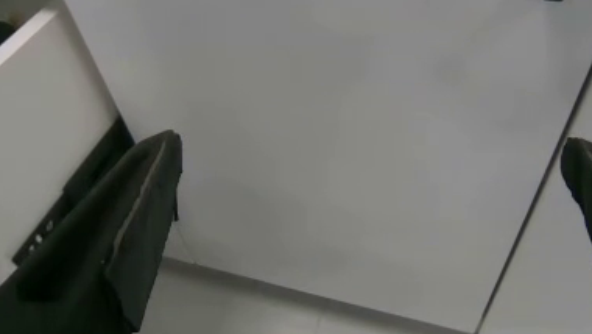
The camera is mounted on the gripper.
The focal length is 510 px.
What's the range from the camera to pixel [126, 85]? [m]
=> About 0.478 m
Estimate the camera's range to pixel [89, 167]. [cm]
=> About 52.3 cm
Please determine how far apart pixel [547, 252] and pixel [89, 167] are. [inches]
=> About 17.5 in
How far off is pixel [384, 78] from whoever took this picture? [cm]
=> About 36.6 cm
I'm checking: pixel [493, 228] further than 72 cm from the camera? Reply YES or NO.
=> NO
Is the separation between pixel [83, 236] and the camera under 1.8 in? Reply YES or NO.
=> NO
